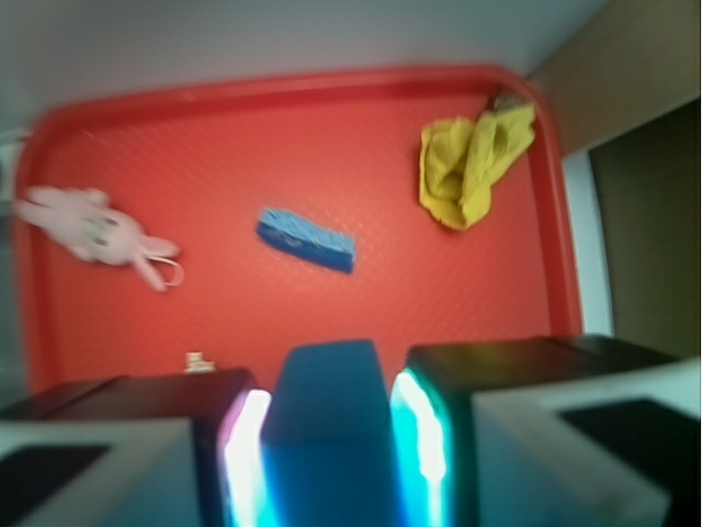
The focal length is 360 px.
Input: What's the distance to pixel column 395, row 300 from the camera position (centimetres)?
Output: 28.3 centimetres
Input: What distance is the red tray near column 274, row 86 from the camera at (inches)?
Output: 10.6 inches
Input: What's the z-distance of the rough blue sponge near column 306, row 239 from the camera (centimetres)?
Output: 26.5 centimetres
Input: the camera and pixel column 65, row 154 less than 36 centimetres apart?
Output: Yep
